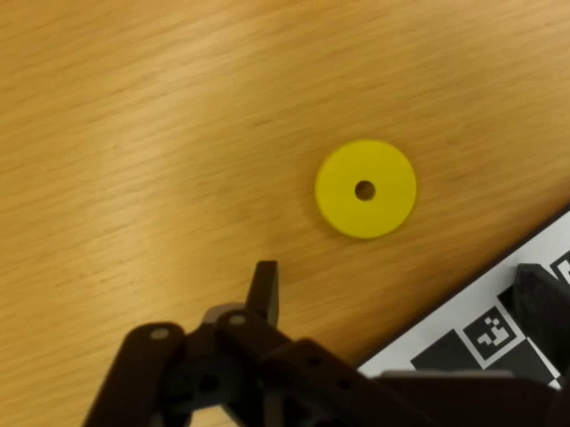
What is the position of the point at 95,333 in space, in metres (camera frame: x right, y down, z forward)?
(-0.075, 0.048, 0.180)

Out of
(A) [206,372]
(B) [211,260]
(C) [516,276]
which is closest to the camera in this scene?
(A) [206,372]

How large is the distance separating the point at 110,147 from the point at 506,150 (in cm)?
15.1

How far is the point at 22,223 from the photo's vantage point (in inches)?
6.96

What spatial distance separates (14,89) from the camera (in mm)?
171

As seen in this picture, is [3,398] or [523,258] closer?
[523,258]

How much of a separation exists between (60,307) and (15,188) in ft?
0.162

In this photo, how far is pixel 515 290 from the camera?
5.96 inches

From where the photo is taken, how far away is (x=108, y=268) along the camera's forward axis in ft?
0.579

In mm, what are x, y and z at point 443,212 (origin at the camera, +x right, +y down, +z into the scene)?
(61, 0, 165)

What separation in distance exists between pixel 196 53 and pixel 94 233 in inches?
3.14

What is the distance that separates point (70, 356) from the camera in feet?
0.597

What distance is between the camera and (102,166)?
172mm

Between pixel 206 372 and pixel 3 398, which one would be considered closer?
pixel 206 372

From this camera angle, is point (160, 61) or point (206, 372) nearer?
point (206, 372)

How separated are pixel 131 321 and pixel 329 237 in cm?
8.6

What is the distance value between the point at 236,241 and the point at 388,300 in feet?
0.211

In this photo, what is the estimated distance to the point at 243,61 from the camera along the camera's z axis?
164 mm

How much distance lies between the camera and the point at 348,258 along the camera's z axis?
17.0cm

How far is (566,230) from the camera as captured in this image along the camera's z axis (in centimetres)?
15.3

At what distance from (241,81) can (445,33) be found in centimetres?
7.8

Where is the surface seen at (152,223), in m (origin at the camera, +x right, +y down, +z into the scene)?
(-0.051, 0.004, 0.173)

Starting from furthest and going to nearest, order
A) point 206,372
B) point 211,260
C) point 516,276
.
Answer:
point 211,260 > point 516,276 > point 206,372
